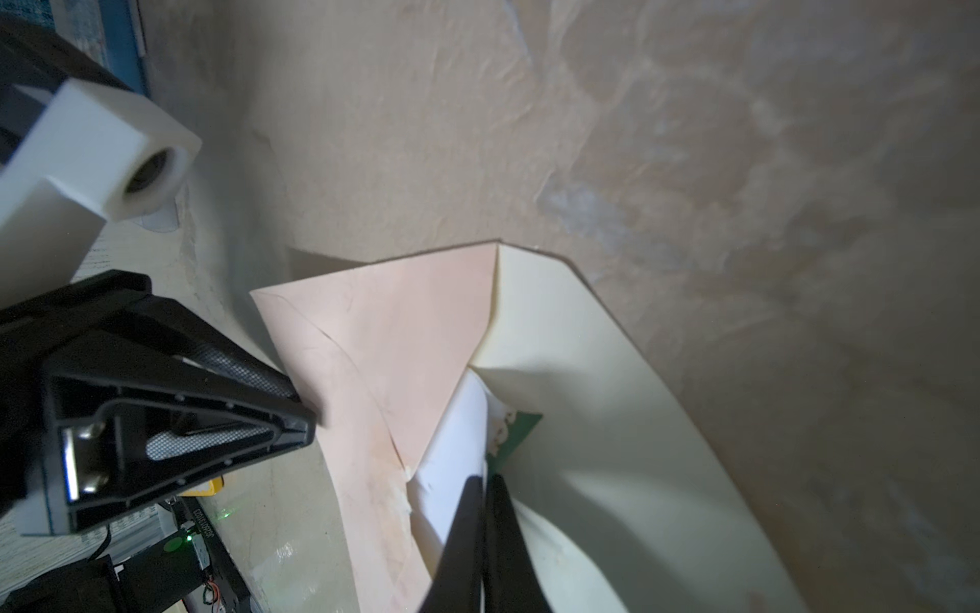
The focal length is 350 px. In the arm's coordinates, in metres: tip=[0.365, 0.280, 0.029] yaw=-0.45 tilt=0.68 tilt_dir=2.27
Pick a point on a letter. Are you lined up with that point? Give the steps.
Letter: at (456, 441)
Spot straight below the gripper: (500, 479)
Error right in the picture ≈ -0.016 m
Error up in the picture ≈ 0.007 m
Picture right, in the arm's axes = (cos(yaw), sin(yaw)) = (cos(-0.45), sin(-0.45)) = (0.900, -0.435)
Picture up, in the arm's axes = (-sin(yaw), cos(yaw)) = (0.435, 0.900)
Move = error right × picture right + error up × picture up = -0.016 × (0.900, -0.435) + 0.007 × (0.435, 0.900) = (-0.011, 0.013) m
New position = tip + move = (0.365, 0.280) + (-0.011, 0.013) = (0.354, 0.293) m
Distance to move = √((-0.011)² + 0.013²) = 0.017 m
Lined up (within 0.02 m)? 0.017 < 0.02, so yes
